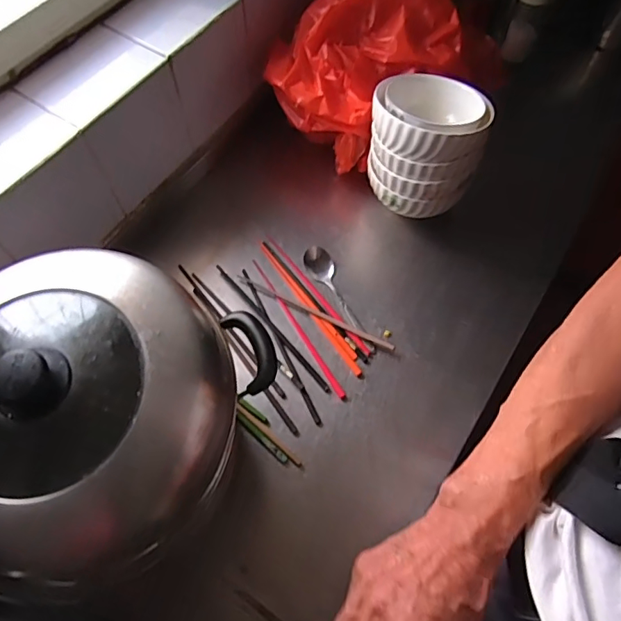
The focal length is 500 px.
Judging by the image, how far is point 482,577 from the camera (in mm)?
353

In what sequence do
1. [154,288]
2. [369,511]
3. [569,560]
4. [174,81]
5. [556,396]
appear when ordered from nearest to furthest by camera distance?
1. [569,560]
2. [556,396]
3. [154,288]
4. [369,511]
5. [174,81]

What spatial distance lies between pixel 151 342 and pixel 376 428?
1.059 feet

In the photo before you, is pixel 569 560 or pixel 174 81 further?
pixel 174 81

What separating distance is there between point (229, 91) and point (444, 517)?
0.617 meters

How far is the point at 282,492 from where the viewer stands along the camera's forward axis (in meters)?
0.589

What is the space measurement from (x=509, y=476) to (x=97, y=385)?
31.8cm

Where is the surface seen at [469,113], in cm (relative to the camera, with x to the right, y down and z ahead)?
(20.7, -25.7, 65.5)

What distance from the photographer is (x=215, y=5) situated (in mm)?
680

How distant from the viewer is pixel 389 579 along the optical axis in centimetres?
34.8

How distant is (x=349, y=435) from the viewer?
0.619 m

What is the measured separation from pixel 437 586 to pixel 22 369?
1.094 ft

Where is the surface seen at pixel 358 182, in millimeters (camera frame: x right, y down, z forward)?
(77, -203, 795)

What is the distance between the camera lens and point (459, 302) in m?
0.703

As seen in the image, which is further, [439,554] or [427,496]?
[427,496]

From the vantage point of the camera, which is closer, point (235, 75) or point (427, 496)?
point (427, 496)

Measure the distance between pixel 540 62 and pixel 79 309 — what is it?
36.80 inches

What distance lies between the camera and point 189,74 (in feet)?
2.180

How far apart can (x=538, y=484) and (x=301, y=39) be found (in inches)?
26.40

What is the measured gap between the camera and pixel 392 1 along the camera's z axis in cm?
72.9

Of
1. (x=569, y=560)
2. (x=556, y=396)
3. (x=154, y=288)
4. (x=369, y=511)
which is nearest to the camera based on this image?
(x=569, y=560)

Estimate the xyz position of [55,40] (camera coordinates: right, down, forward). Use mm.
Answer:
(-319, -338, 628)

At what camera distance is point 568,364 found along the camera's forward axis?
36.2 cm
